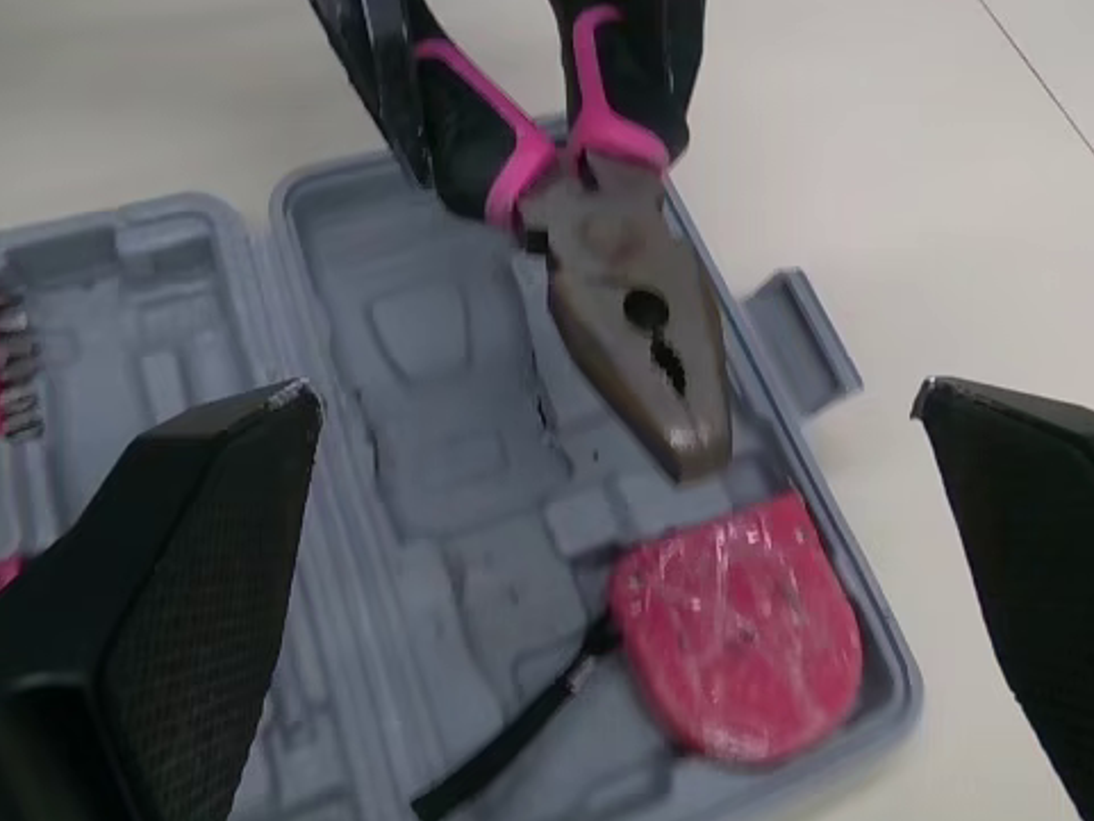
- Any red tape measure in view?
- Yep
